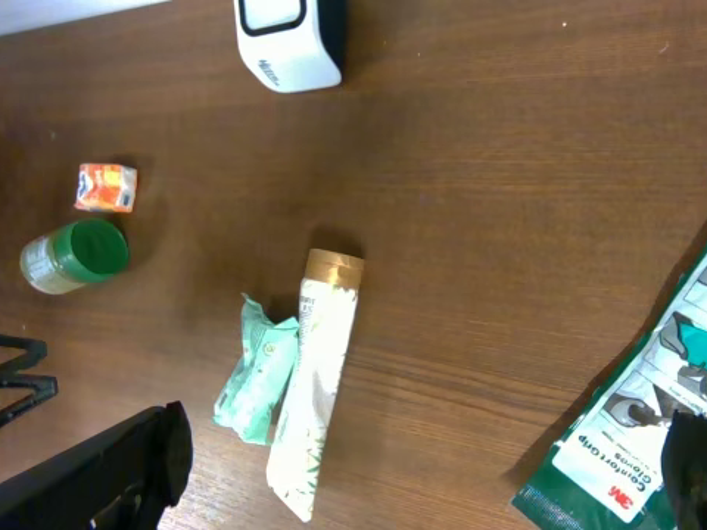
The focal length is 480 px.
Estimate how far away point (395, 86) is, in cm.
44.6
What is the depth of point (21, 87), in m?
0.687
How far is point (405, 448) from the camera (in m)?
0.383
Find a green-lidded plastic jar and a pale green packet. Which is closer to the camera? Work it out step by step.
Green-lidded plastic jar: at (74, 256), depth: about 48.4 cm
Pale green packet: at (254, 387), depth: about 39.6 cm
Compare the depths: 39.6 < 48.4
Answer: pale green packet
